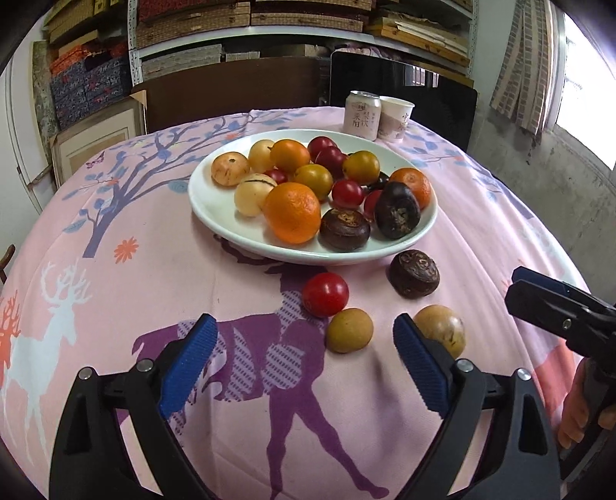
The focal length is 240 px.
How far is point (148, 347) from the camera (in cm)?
13.1
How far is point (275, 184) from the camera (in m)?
0.201
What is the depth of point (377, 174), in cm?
22.0
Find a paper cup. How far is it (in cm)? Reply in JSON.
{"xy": [396, 110], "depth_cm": 34.6}
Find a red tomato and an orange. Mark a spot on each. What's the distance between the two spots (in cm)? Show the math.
Red tomato: pixel (326, 292), depth ≈ 14.3 cm
Orange: pixel (292, 209), depth ≈ 16.3 cm
Difference across the image ≈ 5.9 cm
Depth difference = 16.3 − 14.3 = 2.0 cm
Total distance = √(difference across the image² + depth difference²) = √(5.9² + 2.0²) = 6.2 cm
